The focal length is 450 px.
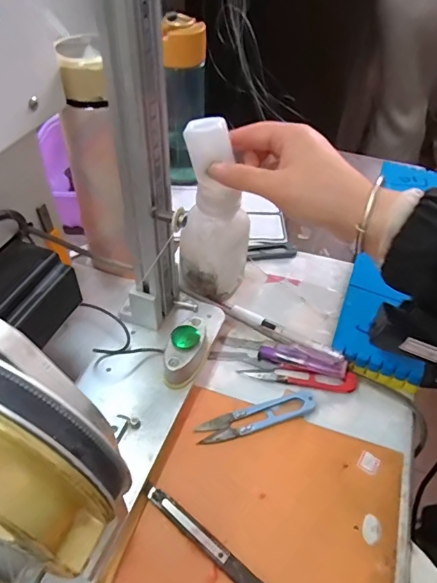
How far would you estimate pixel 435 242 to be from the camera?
0.302m

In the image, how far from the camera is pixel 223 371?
409 mm

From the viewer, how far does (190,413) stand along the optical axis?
0.374 meters

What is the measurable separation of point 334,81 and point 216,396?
3.605 feet

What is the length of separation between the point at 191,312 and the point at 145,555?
0.203 m

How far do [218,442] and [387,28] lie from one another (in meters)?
1.091

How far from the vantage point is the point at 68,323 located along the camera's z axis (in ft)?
1.349

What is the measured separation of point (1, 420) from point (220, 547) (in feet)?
0.692

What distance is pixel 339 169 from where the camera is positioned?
12.48 inches

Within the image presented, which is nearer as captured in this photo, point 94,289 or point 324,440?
point 324,440

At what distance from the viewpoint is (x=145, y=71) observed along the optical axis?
0.263 meters

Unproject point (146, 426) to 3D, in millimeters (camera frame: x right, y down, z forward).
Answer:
(-55, 104, 347)

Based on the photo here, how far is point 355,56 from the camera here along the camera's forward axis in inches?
44.74

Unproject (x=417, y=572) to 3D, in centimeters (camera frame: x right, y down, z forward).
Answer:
(13.8, 19.5, 31.2)

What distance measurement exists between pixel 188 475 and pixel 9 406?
0.690 feet

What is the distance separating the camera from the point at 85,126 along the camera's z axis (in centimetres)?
34.5

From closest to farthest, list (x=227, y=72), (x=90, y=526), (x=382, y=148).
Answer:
(x=90, y=526) < (x=227, y=72) < (x=382, y=148)

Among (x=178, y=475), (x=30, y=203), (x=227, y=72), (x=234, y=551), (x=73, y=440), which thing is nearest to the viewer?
(x=73, y=440)

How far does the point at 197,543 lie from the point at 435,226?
10.47 inches

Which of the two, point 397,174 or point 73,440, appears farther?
point 397,174

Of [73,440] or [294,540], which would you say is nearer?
[73,440]

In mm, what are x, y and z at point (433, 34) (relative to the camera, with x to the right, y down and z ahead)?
(508, -608, 1067)

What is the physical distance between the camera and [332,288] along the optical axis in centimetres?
48.1
